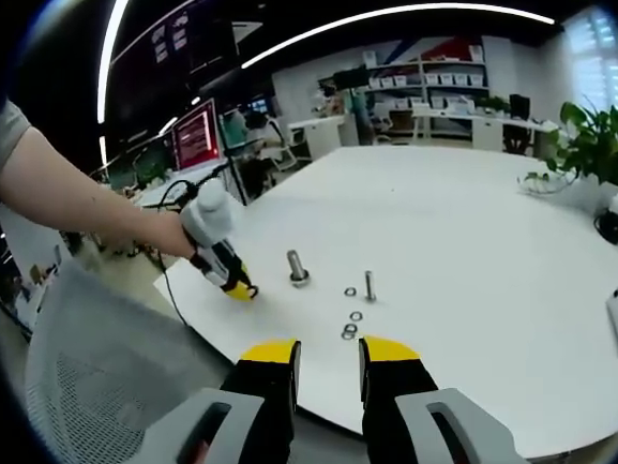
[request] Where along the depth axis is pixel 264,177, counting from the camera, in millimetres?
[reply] 2552 millimetres.
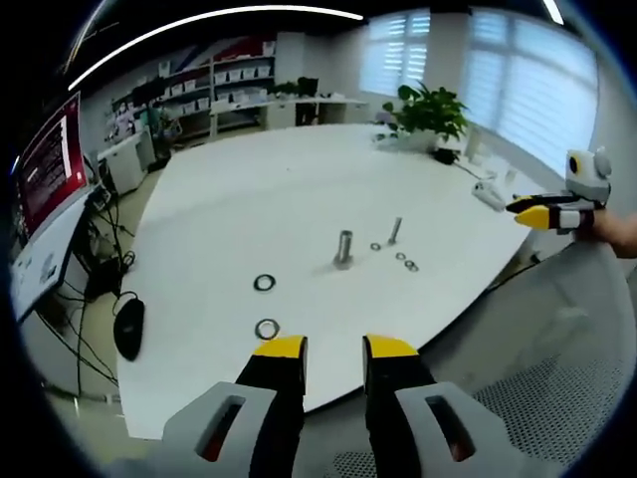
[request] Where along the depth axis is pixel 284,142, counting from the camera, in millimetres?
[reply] 837 millimetres.
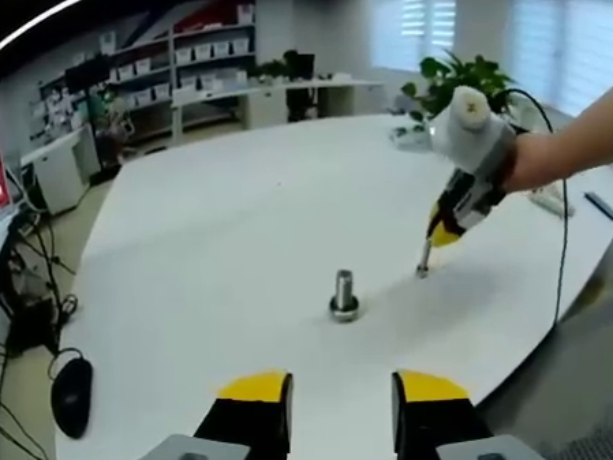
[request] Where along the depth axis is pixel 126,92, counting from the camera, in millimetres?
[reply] 3745 millimetres.
